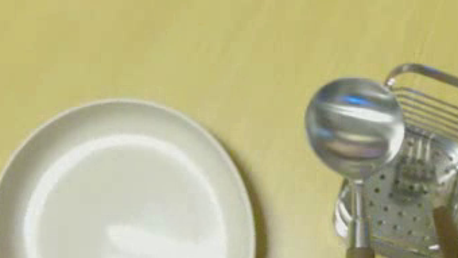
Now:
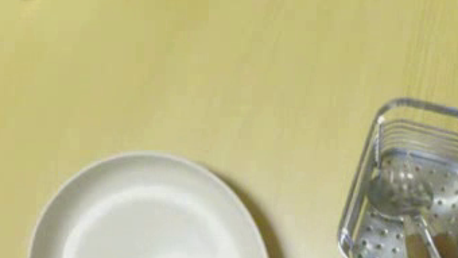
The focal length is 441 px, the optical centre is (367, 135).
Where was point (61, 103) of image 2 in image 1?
[47, 47]
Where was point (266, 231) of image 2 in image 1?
[251, 192]
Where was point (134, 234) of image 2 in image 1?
[109, 186]
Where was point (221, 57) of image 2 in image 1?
[220, 16]
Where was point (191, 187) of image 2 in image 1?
[178, 139]
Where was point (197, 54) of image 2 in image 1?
[196, 11]
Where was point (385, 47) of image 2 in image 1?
[386, 25]
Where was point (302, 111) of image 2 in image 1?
[297, 76]
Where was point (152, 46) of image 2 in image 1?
out of view
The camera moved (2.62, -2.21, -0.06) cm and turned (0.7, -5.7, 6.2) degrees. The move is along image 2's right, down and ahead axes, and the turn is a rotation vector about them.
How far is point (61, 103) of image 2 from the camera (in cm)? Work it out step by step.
In image 1: (47, 47)
Lens distortion: too large to triangulate
Depth by eye ≈ 35.6 cm
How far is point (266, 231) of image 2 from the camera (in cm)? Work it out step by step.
In image 1: (251, 192)
Lens distortion: too large to triangulate
Depth by eye ≈ 30.7 cm
